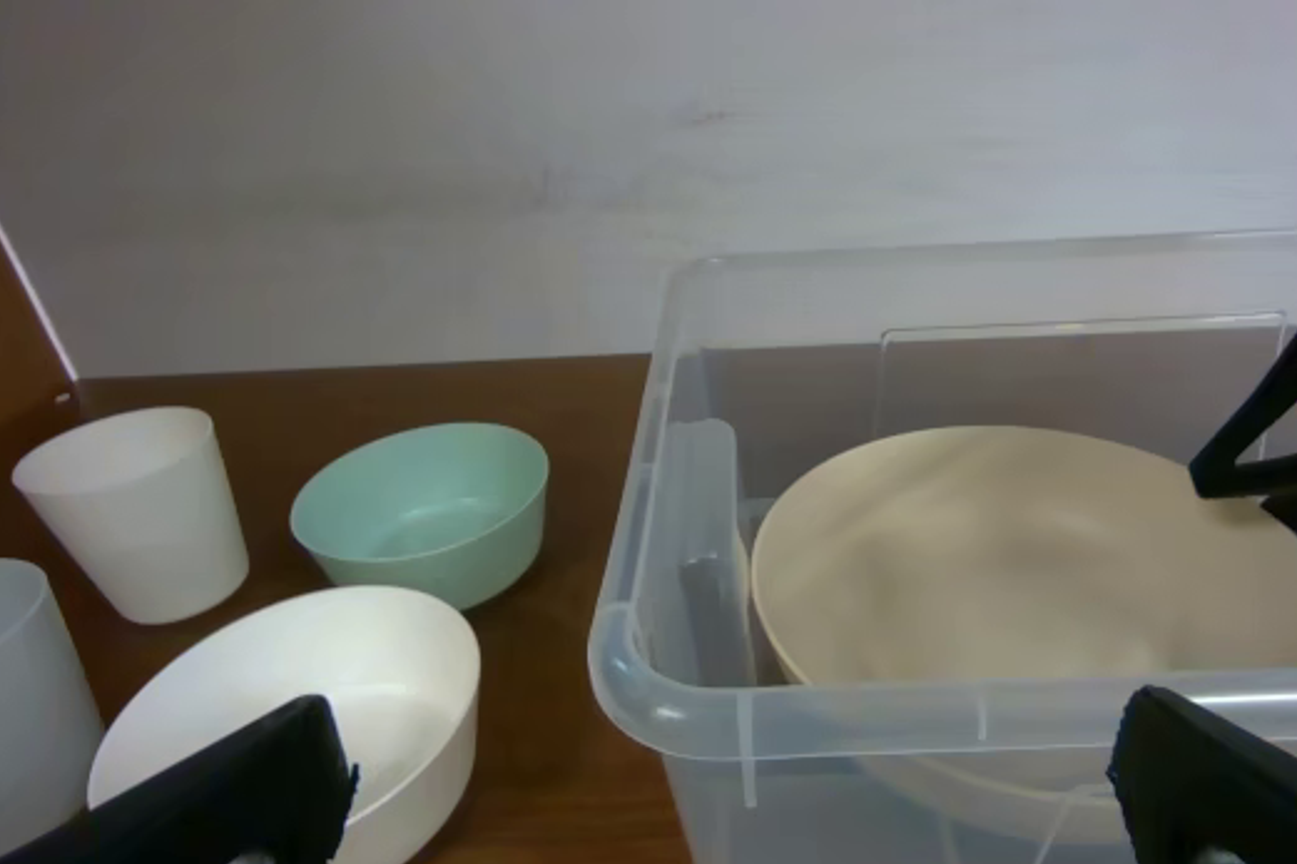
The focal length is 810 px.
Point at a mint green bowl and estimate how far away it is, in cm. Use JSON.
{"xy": [419, 514], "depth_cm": 43.1}
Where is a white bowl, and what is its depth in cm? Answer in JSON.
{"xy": [369, 646], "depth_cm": 31.5}
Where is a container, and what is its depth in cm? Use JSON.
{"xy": [827, 349], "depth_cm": 37.5}
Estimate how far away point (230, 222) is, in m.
0.591
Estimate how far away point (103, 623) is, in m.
0.382
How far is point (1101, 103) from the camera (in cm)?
54.3
